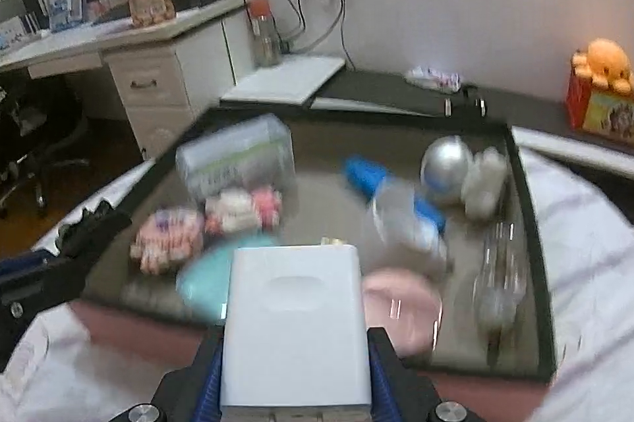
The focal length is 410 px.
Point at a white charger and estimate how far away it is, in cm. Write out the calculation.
Pixel: (295, 328)
Opposite edges: (223, 361), (368, 355)
Apparent size = √((368 − 223)² + (361 − 355)²) = 145 px
True size ≈ 3.8 cm
Distance from the camera = focal length × true size ÷ apparent size = 410 × 3.8 ÷ 145 = 10.7 cm
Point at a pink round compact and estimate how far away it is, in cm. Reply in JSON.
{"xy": [401, 304], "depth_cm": 18.3}
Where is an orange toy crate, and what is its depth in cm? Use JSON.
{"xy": [629, 120], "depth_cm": 83.6}
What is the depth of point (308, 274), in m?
0.117
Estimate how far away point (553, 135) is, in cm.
93.8
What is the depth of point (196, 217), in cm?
29.6
